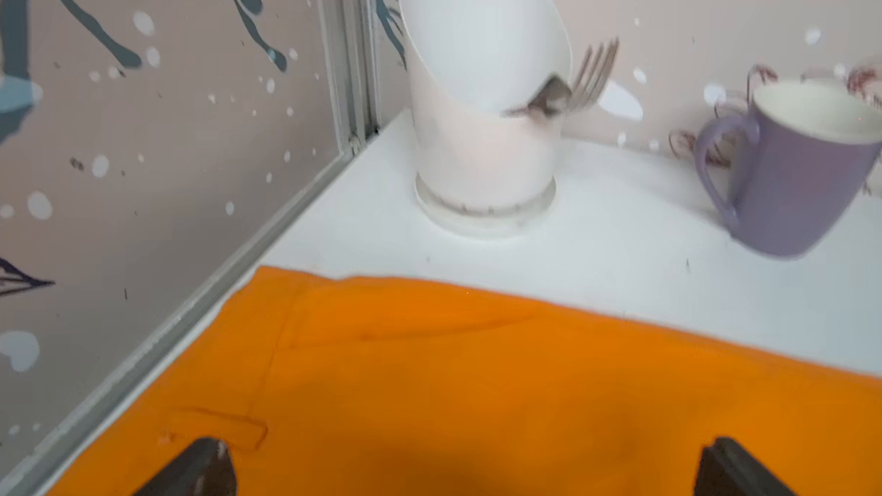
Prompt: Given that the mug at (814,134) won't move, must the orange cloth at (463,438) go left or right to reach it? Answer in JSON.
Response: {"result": "right"}

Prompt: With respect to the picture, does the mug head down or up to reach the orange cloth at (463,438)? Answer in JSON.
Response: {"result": "down"}

